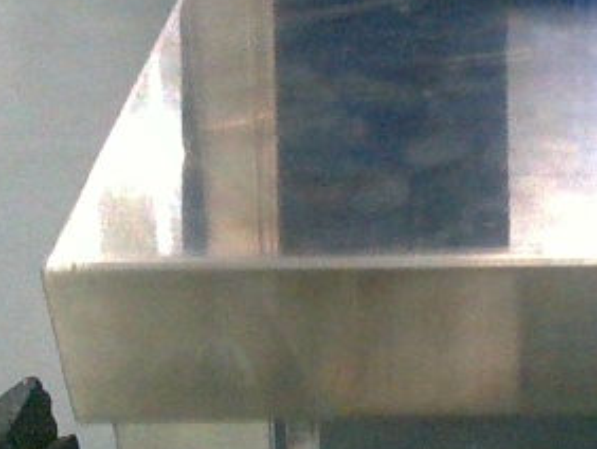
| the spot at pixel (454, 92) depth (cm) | 26.4 |
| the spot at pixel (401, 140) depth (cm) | 23.3 |
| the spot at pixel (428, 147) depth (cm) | 23.0 |
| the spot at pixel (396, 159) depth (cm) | 22.2 |
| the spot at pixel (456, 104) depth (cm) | 25.5 |
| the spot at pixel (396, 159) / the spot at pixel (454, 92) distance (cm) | 5.3 |
